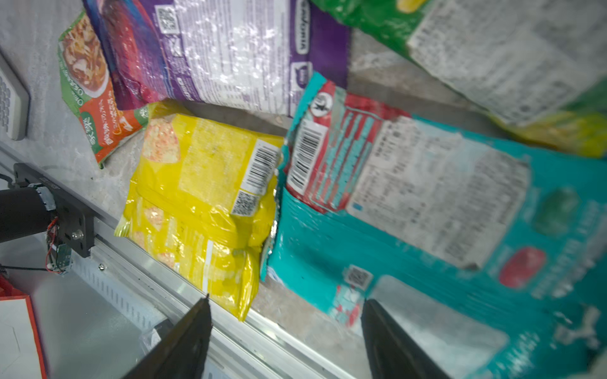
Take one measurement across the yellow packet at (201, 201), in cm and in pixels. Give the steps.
Physical span ~ 10.9 cm
Edges: (181, 275), (224, 124)
Apparent span = sqrt((224 - 181)**2 + (275 - 124)**2) = 157 px
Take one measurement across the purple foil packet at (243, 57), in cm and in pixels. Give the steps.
Physical span ~ 15.8 cm
Edges: (106, 57), (348, 57)
Apparent span = 348 - 106 = 242 px
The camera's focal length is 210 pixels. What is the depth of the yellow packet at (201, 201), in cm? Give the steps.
Depth = focal length * physical span / apparent span = 210 * 10.9 / 157 = 14.6 cm
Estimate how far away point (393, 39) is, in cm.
9.6
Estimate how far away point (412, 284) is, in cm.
10.3
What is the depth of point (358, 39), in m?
0.12
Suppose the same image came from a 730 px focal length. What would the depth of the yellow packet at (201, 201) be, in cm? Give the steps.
Depth = focal length * physical span / apparent span = 730 * 10.9 / 157 = 50.7 cm
